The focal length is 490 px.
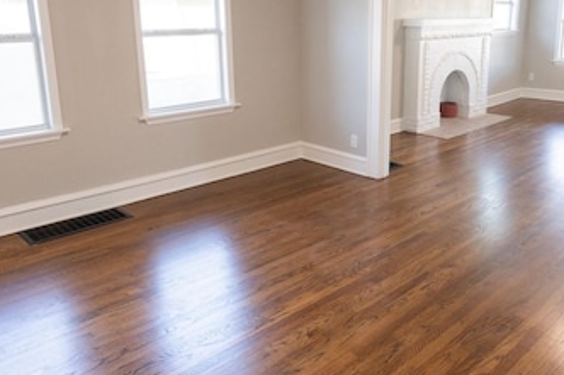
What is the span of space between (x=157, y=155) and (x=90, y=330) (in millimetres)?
1965

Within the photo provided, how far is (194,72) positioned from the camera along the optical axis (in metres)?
4.38

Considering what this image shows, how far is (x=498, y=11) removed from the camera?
7673 mm

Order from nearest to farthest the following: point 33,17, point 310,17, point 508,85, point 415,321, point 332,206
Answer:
point 415,321, point 33,17, point 332,206, point 310,17, point 508,85

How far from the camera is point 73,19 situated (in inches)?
140

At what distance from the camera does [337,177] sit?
4.71 metres

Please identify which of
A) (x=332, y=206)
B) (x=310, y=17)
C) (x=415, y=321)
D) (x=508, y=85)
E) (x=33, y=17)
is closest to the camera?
(x=415, y=321)

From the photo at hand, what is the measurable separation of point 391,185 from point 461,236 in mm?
1133

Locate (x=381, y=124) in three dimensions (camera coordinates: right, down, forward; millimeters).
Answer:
(938, -599, 4444)

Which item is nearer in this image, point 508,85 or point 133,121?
point 133,121

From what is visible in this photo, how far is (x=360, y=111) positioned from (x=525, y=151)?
2.16 meters

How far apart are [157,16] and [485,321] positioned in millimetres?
3334

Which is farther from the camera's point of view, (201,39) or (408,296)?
(201,39)

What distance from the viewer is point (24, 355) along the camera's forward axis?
245cm

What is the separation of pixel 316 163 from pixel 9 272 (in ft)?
9.60

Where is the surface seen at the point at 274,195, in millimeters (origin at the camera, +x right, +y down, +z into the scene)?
(-54, 56, 4286)

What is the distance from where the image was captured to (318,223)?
3718mm

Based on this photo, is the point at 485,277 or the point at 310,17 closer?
the point at 485,277

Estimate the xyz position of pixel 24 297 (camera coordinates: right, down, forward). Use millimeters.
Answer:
(-1425, 597, 2910)

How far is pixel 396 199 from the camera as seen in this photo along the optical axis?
13.5ft

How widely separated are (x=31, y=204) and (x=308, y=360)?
2510 mm

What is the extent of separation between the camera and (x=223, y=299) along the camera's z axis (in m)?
2.80

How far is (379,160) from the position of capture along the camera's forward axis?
455 centimetres
